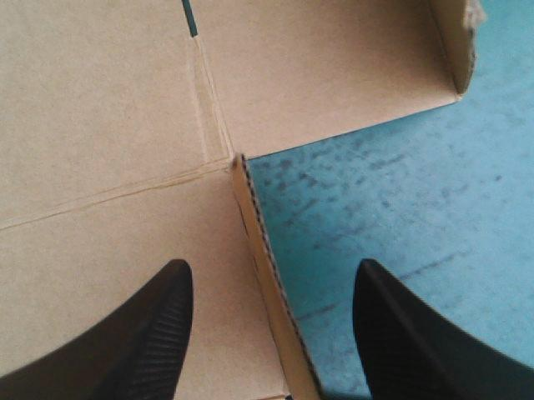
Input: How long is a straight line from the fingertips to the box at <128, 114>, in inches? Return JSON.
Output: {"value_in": 4.4}
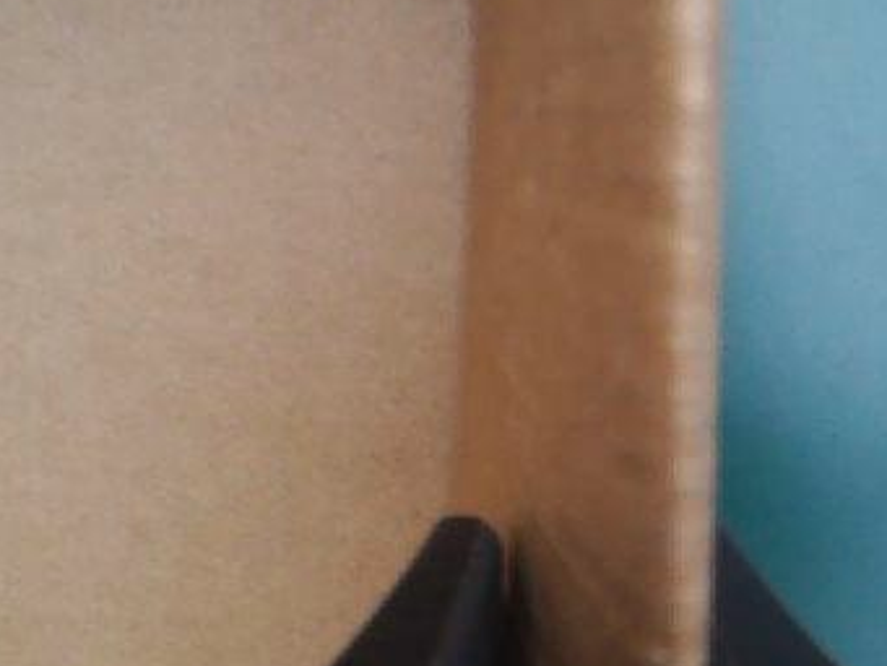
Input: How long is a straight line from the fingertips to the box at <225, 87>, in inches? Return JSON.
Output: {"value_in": 3.1}
